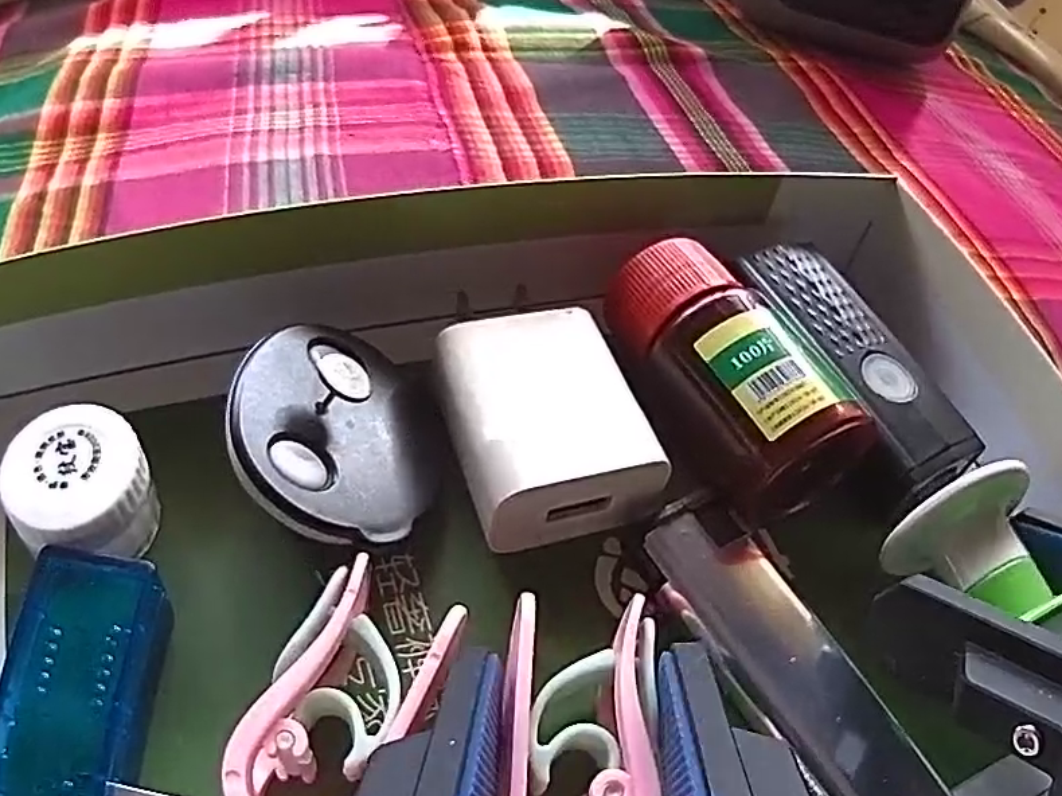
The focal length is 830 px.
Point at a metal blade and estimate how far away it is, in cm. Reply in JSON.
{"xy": [792, 687], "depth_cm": 12.9}
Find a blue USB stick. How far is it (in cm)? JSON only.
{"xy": [66, 714], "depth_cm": 10.0}
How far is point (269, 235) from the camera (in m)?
0.14
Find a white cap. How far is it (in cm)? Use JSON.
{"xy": [79, 479], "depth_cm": 11.7}
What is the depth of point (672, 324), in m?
0.15
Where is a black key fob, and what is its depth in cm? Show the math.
Pixel: (321, 432)
Opposite edges: (236, 369), (426, 510)
Apparent size = √((426 - 236)² + (510 - 369)²) = 237 px
Real size ≈ 4.0 cm
Distance = focal length × real size / apparent size = 830 × 4.0 / 237 = 14.0 cm
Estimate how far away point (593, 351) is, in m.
0.15
